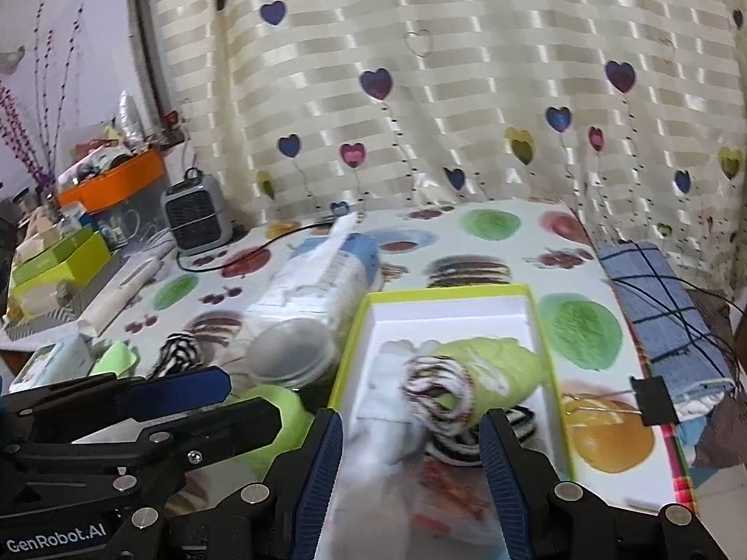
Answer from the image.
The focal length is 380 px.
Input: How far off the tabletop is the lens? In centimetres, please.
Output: The camera is at 22.7 cm.
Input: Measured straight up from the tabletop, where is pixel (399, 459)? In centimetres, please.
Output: Its height is 2.9 cm.
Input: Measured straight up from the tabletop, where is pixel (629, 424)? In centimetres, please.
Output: Its height is 0.0 cm.
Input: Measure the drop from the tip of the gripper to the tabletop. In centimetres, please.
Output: The tips are 11.9 cm up.
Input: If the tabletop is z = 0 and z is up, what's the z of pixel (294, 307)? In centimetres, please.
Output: It's 6.3 cm up.
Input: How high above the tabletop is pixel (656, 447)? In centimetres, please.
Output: It's 0.0 cm up.
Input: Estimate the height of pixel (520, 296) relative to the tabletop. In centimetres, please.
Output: It's 2.1 cm up.
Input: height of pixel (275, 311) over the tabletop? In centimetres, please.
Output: Its height is 6.1 cm.
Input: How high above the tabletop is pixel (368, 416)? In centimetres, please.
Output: It's 3.0 cm up.
